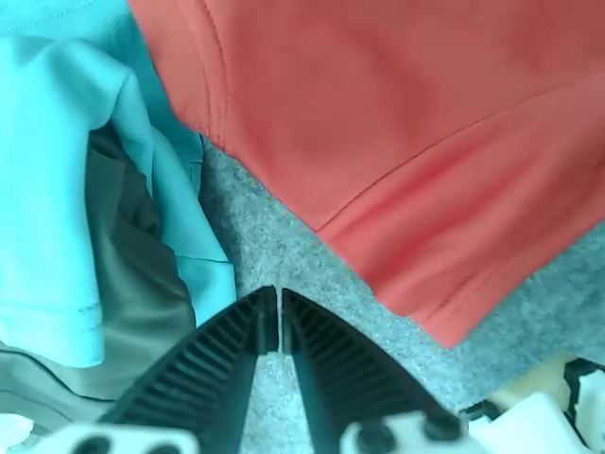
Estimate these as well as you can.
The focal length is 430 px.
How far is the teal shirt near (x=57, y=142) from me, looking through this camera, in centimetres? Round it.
around 12 cm
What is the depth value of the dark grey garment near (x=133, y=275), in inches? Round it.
around 5 in
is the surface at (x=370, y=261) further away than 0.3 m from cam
nope
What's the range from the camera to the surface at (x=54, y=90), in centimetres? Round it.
around 12 cm
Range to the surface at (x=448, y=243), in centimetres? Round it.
around 17 cm
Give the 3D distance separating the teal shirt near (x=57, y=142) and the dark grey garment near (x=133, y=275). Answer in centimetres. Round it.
around 4 cm
